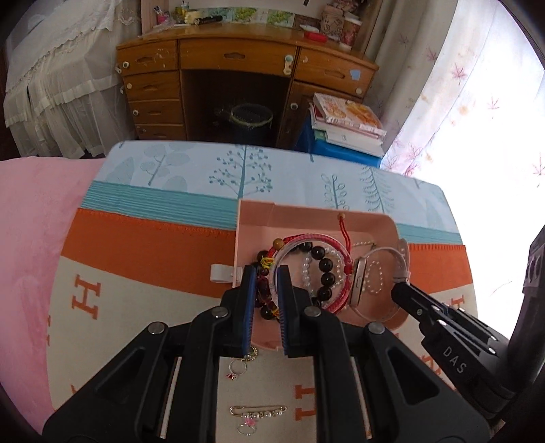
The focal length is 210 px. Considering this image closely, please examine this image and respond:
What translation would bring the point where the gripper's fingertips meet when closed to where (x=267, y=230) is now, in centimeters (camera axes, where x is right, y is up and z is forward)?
(0.0, 1.6, 10.4)

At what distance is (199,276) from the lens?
201 millimetres

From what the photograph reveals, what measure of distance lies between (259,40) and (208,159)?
678mm

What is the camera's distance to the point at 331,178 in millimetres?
301

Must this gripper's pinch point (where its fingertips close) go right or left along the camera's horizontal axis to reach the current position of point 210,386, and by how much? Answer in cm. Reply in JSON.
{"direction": "left", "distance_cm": 1.7}

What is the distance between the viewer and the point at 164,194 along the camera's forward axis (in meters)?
0.247

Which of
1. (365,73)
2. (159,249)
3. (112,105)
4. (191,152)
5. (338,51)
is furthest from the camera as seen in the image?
(112,105)

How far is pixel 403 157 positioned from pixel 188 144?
0.690 m

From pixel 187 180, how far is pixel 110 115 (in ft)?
3.541

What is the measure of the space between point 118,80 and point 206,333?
49.36 inches

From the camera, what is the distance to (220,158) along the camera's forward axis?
29.4 cm

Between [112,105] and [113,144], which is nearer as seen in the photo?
[112,105]

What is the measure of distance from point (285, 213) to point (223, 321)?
15.2 centimetres

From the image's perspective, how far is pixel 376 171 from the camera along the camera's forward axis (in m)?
0.329

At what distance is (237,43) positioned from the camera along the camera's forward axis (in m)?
0.622

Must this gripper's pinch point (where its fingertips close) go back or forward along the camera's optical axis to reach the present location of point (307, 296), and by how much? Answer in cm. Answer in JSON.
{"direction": "back", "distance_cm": 3.9}

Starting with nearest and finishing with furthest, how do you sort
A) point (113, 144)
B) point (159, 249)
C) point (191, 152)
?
point (159, 249) → point (191, 152) → point (113, 144)

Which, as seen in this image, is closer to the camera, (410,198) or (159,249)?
(159,249)

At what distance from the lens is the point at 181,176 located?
0.267 metres

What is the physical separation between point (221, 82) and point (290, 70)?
516mm

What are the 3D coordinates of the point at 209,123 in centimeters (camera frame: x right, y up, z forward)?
(-35.9, 55.6, 117.5)

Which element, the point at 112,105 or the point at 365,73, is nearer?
the point at 365,73

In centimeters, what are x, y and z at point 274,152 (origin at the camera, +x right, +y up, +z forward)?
(1.0, 9.4, 31.4)

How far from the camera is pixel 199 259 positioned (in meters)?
0.211

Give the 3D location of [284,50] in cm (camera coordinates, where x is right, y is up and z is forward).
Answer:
(6.8, 64.4, 63.7)

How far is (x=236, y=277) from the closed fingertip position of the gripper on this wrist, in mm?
42

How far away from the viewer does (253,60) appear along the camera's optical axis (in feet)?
2.247
